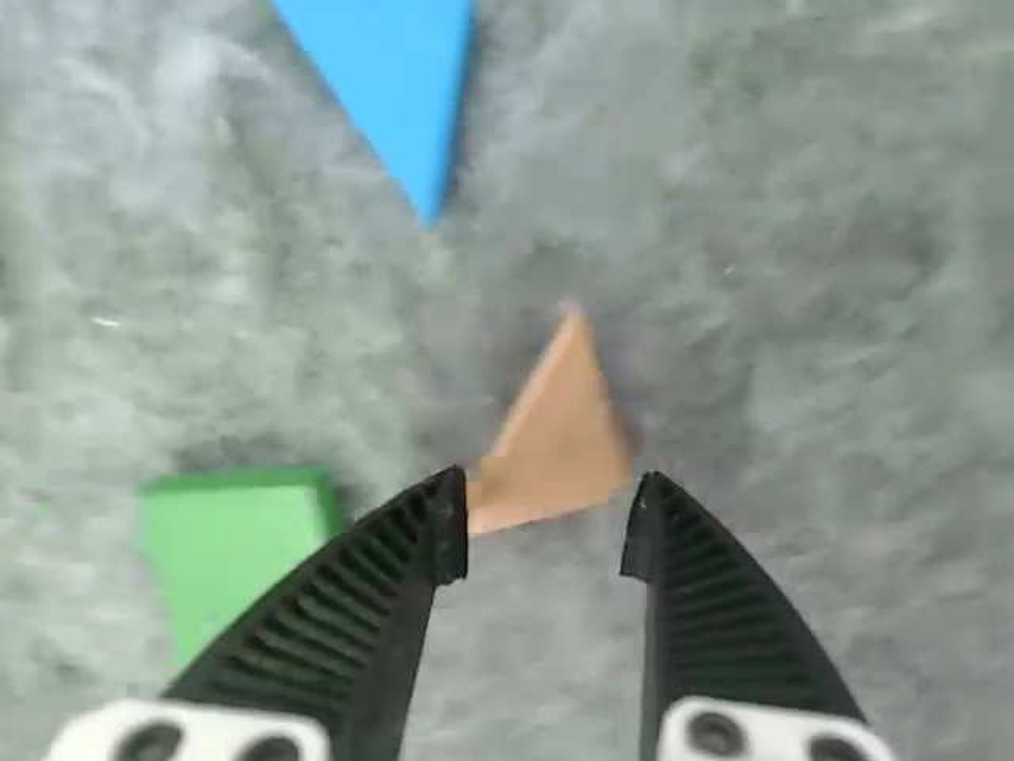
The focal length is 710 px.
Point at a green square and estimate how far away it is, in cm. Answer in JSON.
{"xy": [230, 541], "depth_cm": 12.6}
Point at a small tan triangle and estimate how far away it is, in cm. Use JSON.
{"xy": [555, 436], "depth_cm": 12.2}
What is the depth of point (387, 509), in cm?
11.1
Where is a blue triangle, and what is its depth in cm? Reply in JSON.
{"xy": [398, 81], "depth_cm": 10.8}
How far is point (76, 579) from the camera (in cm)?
14.3
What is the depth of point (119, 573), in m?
0.142
